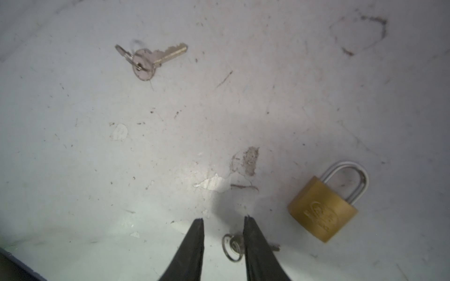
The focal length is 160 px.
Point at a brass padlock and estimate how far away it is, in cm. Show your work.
Location: (317, 208)
Endpoints: (305, 228), (361, 165)
Apparent size = sqrt((361 - 305)^2 + (228 - 165)^2) = 84 px
Physical size: about 4.3 cm
Depth = focal length * physical size / apparent size = 160 * 4.3 / 84 = 8.2 cm
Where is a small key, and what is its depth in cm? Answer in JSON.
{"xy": [144, 61], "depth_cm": 11.2}
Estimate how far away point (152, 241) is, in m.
0.127
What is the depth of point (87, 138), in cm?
13.4
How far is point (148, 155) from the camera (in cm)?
12.0
